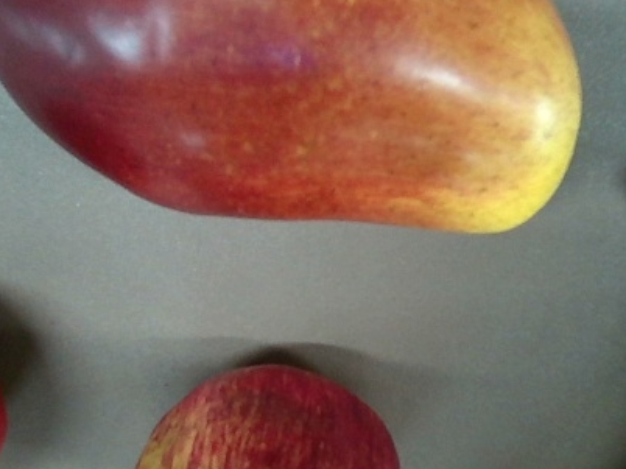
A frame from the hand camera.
camera proximity point 246,47 vs point 600,281 - point 246,47
nearer item, point 279,41 vs point 425,387 - point 279,41
point 271,260 camera distance - 16.5 cm
point 539,309 distance from lens - 16.1 cm
point 326,354 z-depth - 17.1 cm
Euclidean point 279,41–point 539,309 - 10.5 cm
dist point 246,47 to point 326,354 - 9.8 cm
